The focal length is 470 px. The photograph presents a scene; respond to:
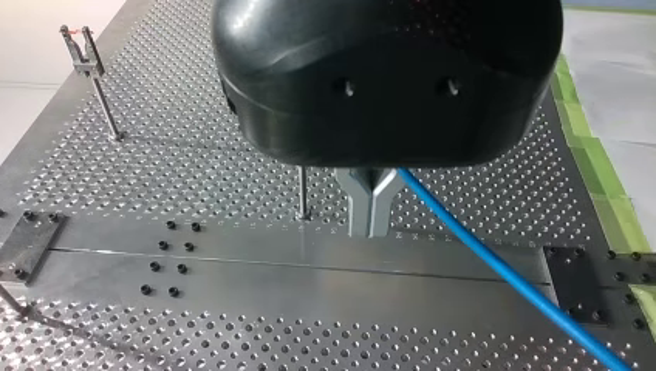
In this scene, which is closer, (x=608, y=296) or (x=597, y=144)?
(x=608, y=296)

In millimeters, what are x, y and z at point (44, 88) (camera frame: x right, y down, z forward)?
(-1137, -423, 1865)

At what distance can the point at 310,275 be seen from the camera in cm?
52.8

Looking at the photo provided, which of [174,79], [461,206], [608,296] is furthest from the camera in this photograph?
[174,79]

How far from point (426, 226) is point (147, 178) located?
367 mm

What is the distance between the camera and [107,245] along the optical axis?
549 millimetres

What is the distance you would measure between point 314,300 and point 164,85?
1.516 ft

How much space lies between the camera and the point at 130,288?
0.511 m

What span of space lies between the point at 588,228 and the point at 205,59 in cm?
64.8

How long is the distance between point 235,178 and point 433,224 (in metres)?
0.265

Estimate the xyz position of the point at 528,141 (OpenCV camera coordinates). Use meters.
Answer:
(0.290, -0.081, 0.698)

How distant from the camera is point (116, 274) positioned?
1.714ft

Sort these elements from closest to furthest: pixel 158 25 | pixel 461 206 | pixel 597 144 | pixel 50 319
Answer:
pixel 50 319, pixel 461 206, pixel 597 144, pixel 158 25

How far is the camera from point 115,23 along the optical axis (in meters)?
0.889

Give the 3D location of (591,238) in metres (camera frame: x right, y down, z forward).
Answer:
(0.317, 0.052, 0.576)

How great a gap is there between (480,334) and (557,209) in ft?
0.729

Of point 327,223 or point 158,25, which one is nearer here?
point 327,223

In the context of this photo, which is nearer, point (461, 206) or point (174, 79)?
point (461, 206)

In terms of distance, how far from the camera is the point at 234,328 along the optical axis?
48.3 centimetres

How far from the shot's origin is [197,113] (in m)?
0.717

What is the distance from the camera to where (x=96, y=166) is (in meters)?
0.636

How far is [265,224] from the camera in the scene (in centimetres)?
57.6

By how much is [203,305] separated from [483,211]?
359mm
